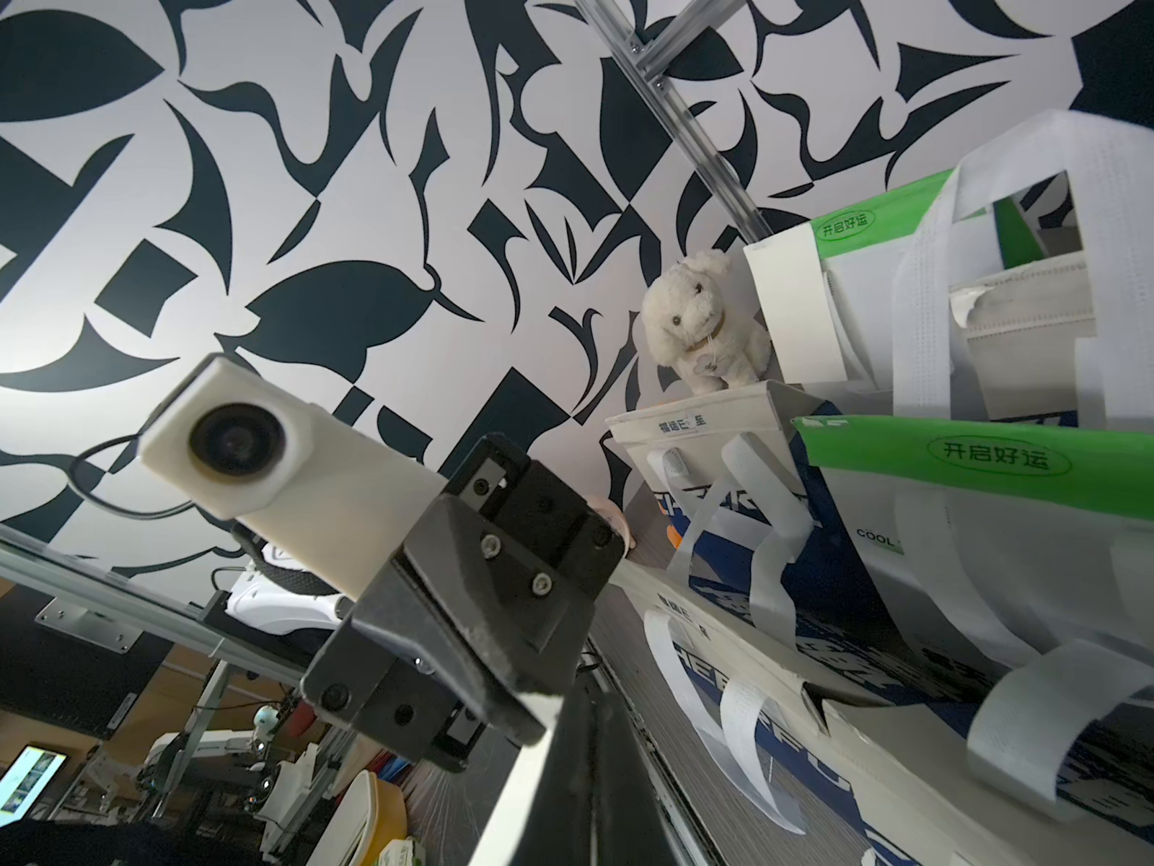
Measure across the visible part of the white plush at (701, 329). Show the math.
Physical span ≈ 14.7 cm
Edge pixels: (652, 355), (737, 311)
Apparent span = √((737 − 652)² + (355 − 311)²) = 96 px
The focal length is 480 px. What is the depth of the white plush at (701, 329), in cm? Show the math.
Distance = focal length × physical span ÷ apparent span = 480 × 14.7 ÷ 96 = 73.5 cm
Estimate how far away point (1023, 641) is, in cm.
23.5
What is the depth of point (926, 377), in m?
0.25
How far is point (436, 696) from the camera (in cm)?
17.2
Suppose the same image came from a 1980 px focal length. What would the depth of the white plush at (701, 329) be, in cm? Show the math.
Distance = focal length × physical span ÷ apparent span = 1980 × 14.7 ÷ 96 = 303.2 cm
